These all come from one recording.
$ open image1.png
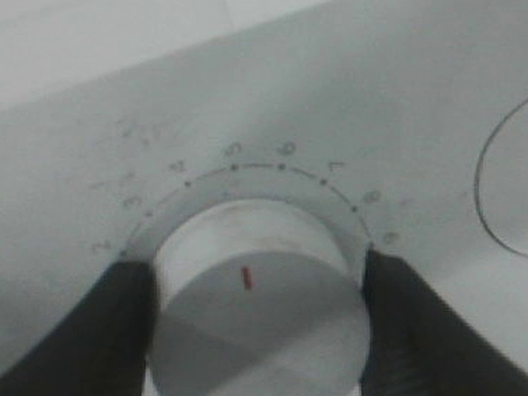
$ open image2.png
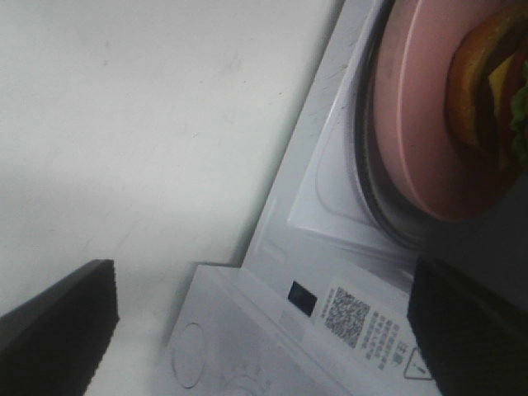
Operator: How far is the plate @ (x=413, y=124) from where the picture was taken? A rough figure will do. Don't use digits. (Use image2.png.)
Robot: Thirty centimetres
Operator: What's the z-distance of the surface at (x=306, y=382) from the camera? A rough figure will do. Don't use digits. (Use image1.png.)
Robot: Twelve centimetres
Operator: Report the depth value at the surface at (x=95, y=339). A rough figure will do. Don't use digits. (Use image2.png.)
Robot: Ten centimetres
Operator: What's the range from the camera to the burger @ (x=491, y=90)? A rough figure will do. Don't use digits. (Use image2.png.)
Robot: Twenty-nine centimetres
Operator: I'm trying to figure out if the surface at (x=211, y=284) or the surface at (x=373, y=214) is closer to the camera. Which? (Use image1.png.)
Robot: The surface at (x=211, y=284)
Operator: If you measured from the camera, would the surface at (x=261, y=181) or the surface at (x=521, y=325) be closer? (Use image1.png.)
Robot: The surface at (x=261, y=181)
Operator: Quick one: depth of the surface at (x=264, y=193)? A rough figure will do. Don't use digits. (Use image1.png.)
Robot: Twelve centimetres
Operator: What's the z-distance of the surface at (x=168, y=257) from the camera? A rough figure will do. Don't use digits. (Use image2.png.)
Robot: Twenty-eight centimetres
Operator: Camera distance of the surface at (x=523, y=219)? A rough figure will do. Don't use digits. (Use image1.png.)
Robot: Fourteen centimetres
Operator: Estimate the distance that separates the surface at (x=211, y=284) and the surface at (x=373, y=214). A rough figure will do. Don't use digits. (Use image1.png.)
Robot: Four centimetres
